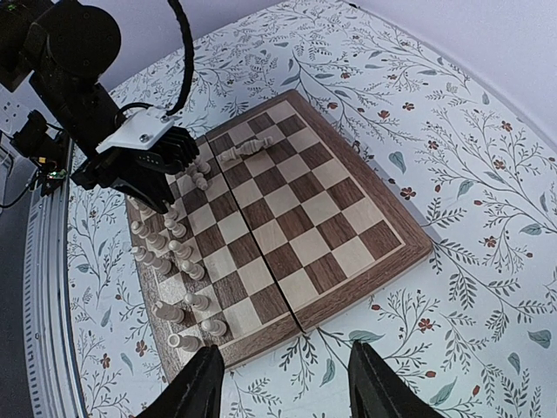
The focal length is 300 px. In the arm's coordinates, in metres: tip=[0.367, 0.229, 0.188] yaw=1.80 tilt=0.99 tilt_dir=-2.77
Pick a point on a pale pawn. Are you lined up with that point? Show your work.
Pale pawn: pixel (200, 302)
Spot straight below the gripper: (326, 362)
Gap right in the image ≈ -0.112 m
Gap up in the image ≈ 0.058 m
Image right, in the arm's axes = (cos(yaw), sin(yaw)) = (cos(1.80), sin(1.80)) = (-0.227, 0.974)
Image up, in the arm's axes = (-sin(yaw), cos(yaw)) = (-0.974, -0.227)
Move = gap right * image right + gap up * image up = -0.112 * (-0.227, 0.974) + 0.058 * (-0.974, -0.227) = (-0.031, -0.122) m
New position = tip + move = (0.367, 0.229) + (-0.031, -0.122) = (0.336, 0.107) m
Distance to move = sqrt((-0.031)^2 + (-0.122)^2) = 0.126 m
Lined up (within 0.02 m)? 0.126 >= 0.02, so no
